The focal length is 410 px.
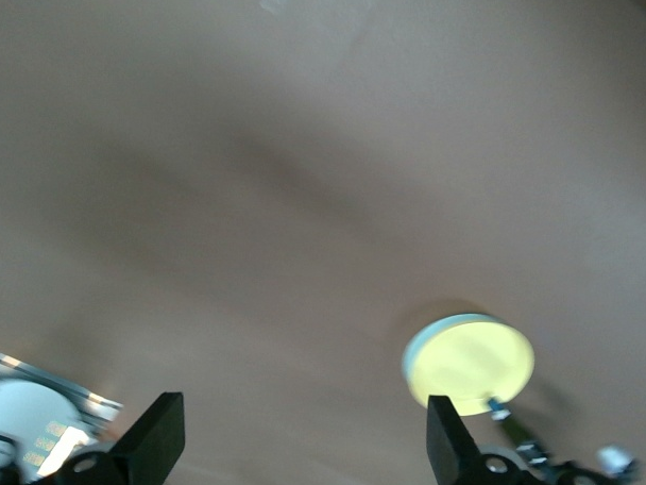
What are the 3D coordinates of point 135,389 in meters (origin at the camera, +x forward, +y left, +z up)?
(0.668, 0.304, -0.239)

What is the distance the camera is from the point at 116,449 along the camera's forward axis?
0.116m

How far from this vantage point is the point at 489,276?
589 mm

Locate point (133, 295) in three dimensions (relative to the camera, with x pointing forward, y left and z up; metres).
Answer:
(0.590, 0.270, -0.075)

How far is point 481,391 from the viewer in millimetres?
658

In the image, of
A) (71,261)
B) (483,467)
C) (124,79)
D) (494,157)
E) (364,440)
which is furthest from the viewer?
(364,440)

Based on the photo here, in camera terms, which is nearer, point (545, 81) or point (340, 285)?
point (545, 81)

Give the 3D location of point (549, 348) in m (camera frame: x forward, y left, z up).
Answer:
(0.649, -0.366, -0.171)

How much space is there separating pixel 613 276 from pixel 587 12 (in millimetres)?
364

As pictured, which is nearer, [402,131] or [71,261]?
[402,131]

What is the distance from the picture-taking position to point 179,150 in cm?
50.3

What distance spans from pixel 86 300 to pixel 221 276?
0.656 ft

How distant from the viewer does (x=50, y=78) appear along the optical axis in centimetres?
46.6

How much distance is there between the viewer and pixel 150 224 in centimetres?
54.4

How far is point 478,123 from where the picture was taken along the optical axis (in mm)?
495

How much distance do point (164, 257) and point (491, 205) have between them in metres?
0.447

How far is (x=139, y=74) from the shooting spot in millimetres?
466

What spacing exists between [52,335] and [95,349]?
62 mm

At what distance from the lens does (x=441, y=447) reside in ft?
0.414

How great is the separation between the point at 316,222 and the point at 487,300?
0.284 metres

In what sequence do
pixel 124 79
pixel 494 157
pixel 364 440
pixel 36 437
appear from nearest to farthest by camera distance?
pixel 124 79
pixel 494 157
pixel 36 437
pixel 364 440

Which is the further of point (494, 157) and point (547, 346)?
point (547, 346)

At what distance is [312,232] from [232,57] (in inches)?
9.07
